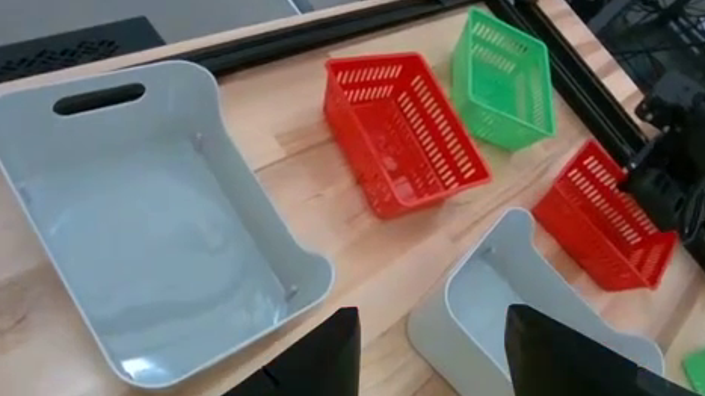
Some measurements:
Planning a pinch grasp on the grey basket located at (187, 269): how wide is it? Tell me briefly. -> The grey basket located at (187, 269) is roughly 14.2 cm across.
how long is the thing, the grey basket located at (187, 269)
Use a full sentence. -> Measured end to end, the grey basket located at (187, 269) is approximately 20.3 cm.
What's the range from the camera to the grey basket located at (187, 269)? Use a full sentence. -> The grey basket located at (187, 269) has a depth from the camera of 35.6 cm.
Okay, the red basket located at (415, 160) versus the green basket located at (506, 85): which one's closer to the camera? Use a full sentence. -> Of the red basket located at (415, 160) and the green basket located at (506, 85), the one in front from the camera's view is the red basket.
